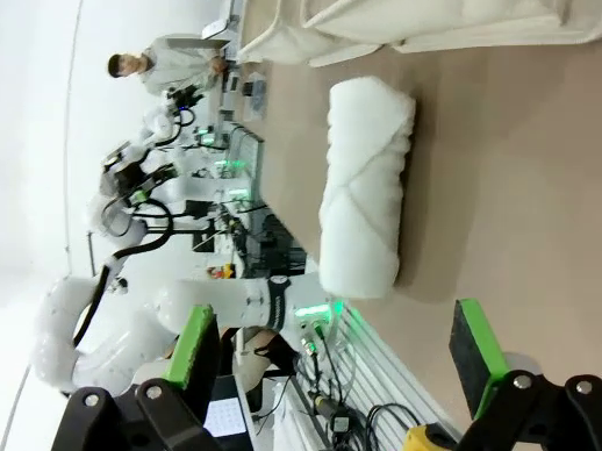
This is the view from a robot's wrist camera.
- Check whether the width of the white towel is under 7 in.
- yep
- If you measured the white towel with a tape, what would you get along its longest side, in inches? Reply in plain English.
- I'd guess 8.5 in.
